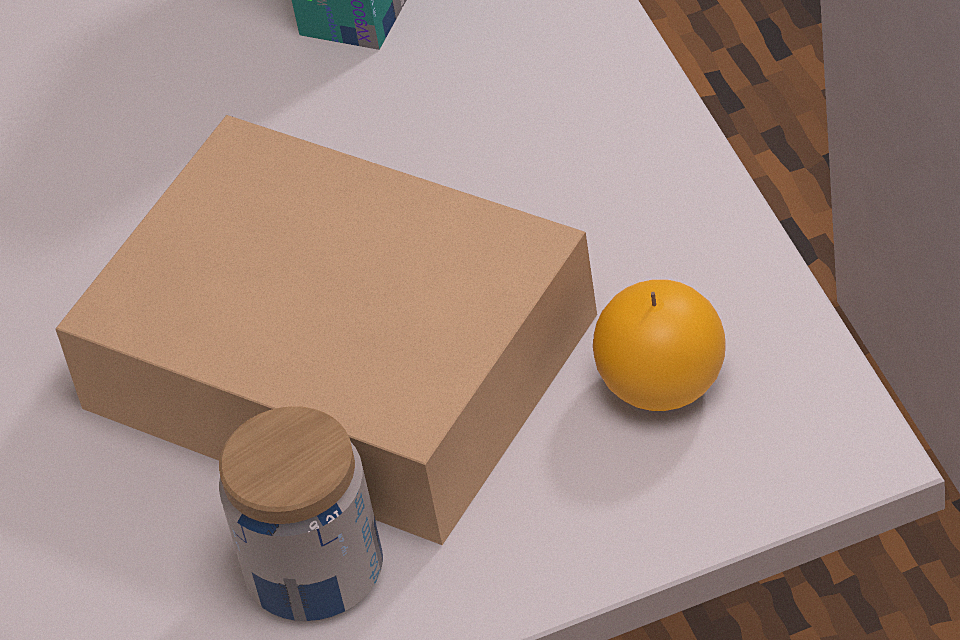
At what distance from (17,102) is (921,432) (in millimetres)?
1179

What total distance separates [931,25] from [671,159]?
0.611m

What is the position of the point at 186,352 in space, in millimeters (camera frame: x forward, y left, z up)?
(1884, 174, -19)

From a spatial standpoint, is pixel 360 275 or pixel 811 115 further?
pixel 811 115

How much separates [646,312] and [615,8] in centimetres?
34.7

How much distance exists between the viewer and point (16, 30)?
2205mm

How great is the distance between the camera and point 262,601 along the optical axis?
1836 millimetres

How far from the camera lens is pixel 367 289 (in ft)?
6.233

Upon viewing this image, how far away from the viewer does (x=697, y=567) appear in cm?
183.2

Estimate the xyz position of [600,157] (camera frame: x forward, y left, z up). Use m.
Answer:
(2.057, -0.078, 0.105)

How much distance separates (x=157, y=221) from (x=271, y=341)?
0.426 feet

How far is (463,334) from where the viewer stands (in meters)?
1.867

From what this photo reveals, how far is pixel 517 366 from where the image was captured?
1881 millimetres

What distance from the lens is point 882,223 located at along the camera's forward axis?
9.585ft

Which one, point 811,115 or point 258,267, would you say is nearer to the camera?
point 258,267

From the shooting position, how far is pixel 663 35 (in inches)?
135.68

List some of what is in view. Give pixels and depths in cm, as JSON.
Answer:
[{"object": "box", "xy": [334, 315], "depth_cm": 188.9}]

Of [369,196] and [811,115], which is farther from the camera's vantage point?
[811,115]
